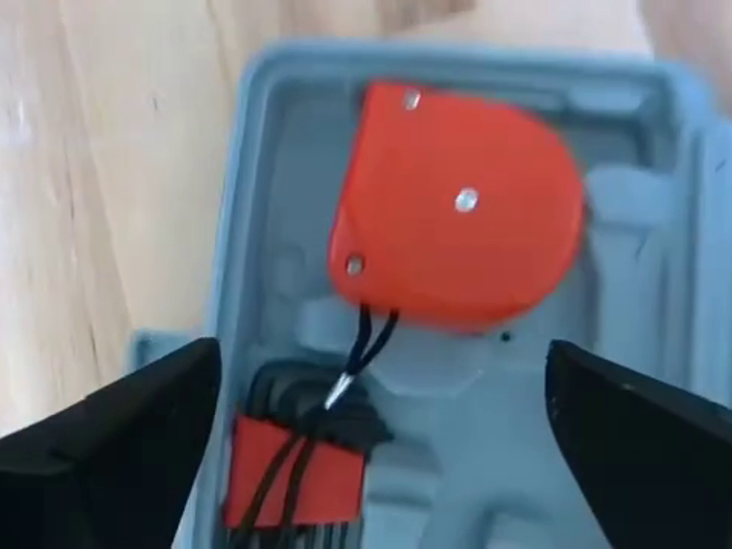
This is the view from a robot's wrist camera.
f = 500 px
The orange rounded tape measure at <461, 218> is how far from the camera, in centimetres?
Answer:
Looks like 11.2 centimetres.
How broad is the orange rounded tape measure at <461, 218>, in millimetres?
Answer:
Something like 54 millimetres.
